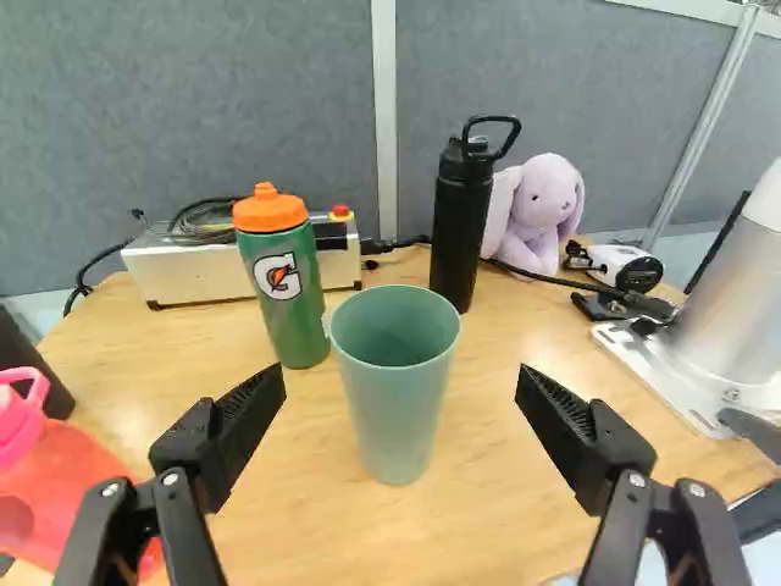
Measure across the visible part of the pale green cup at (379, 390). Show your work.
Physical size ≈ 15.7 cm
Edge pixels: (362, 460), (405, 285)
Size in the image = √((405 - 362)² + (460 - 285)²) = 180 px
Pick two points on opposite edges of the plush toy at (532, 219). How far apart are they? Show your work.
Physical size ≈ 19.6 cm
Edge pixels: (523, 268), (546, 153)
Size in the image = √((546 - 523)² + (268 - 153)²) = 117 px
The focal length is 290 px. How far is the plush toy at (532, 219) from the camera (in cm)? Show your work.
Depth = focal length · physical size / size in the image = 290 · 19.6 / 117 = 48.6 cm
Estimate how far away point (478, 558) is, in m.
0.222
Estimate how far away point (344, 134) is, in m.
0.572
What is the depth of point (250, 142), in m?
0.542
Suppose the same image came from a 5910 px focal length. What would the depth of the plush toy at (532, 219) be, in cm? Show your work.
Depth = focal length · physical size / size in the image = 5910 · 19.6 / 117 = 990.1 cm
